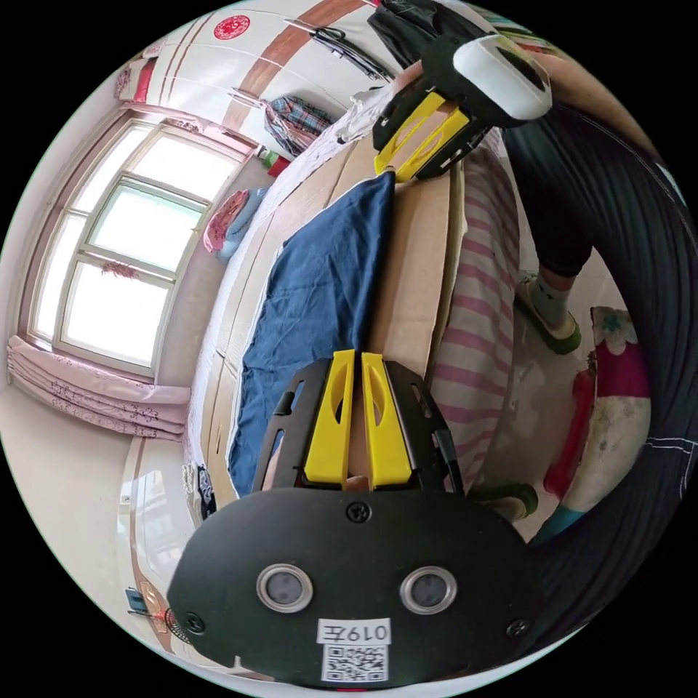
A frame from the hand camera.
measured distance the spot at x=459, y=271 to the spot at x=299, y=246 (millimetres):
370
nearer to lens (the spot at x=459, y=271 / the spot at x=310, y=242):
spot at x=459, y=271
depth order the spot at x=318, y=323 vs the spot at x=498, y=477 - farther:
spot at x=498, y=477
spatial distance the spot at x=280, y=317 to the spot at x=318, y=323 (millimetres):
164
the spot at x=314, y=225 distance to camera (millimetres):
408
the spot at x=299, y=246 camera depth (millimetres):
446
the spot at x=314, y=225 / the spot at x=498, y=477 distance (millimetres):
1134
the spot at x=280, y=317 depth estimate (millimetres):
450
